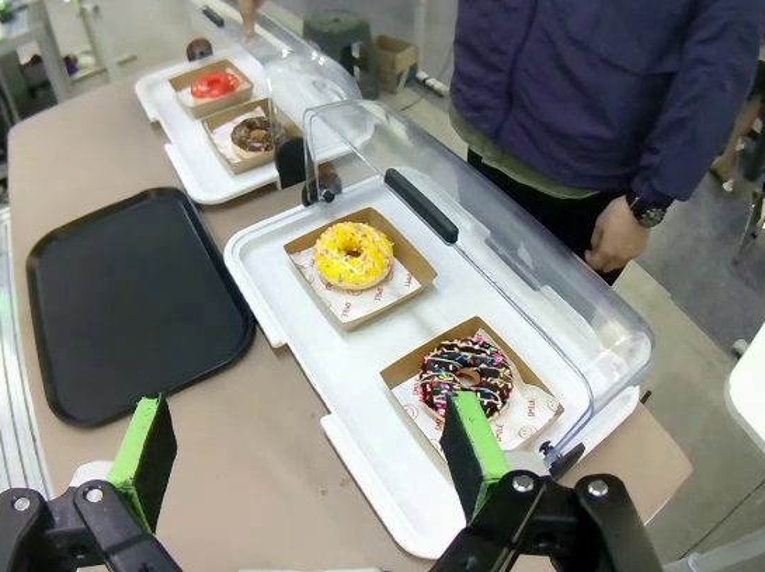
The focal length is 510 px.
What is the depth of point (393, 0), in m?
2.677
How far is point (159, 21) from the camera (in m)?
2.766
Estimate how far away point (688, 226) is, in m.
1.825
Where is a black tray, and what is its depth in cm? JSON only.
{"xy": [141, 313], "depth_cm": 58.9}
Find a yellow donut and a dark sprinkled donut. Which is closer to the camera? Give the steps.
Yellow donut: at (354, 255), depth ≈ 60.3 cm
Dark sprinkled donut: at (469, 365), depth ≈ 47.5 cm
Compare the depths: 47.5 < 60.3
Closer: dark sprinkled donut
